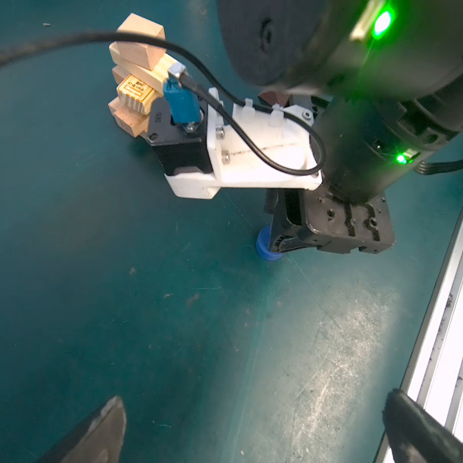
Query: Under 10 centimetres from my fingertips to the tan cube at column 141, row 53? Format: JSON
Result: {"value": false}
